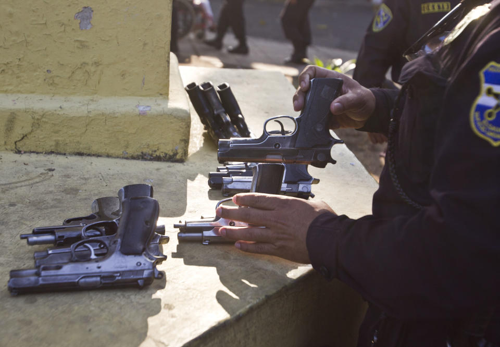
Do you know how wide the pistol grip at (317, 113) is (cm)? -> 4.2 centimetres.
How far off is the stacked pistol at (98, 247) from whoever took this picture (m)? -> 0.926 metres.
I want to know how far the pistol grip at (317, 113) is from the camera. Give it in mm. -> 996 millimetres.
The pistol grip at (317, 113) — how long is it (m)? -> 0.101 metres.
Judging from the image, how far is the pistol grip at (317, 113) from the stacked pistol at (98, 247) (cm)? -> 34.9 centimetres.
